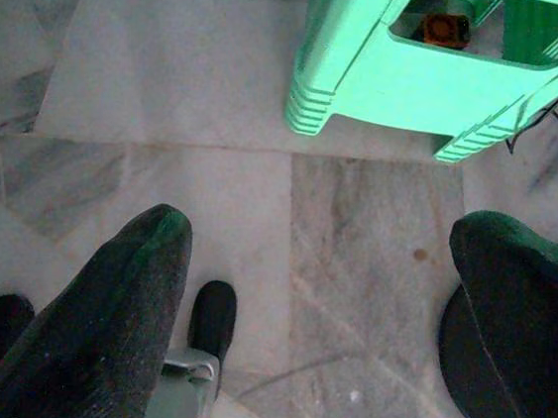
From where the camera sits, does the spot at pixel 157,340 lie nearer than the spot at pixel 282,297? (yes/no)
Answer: yes
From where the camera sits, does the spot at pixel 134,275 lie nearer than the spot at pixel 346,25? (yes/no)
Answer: yes
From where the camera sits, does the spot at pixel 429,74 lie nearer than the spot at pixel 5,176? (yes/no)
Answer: yes
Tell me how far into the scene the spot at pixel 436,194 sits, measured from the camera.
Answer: The spot at pixel 436,194 appears at a camera distance of 724 mm.
